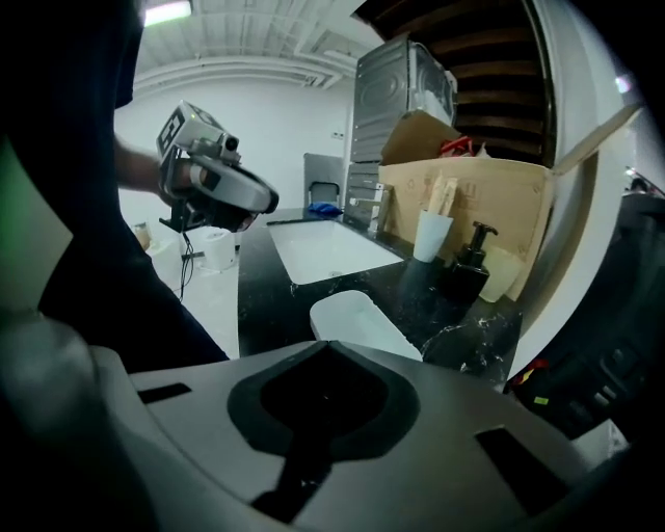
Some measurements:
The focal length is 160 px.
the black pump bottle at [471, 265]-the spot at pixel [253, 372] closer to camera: the spot at pixel [253, 372]
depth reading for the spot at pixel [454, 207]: 0.314 m
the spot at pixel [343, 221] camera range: 0.664 m
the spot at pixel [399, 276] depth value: 0.298 m
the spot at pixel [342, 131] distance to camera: 2.065 m
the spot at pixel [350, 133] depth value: 2.132 m
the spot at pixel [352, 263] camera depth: 0.346 m
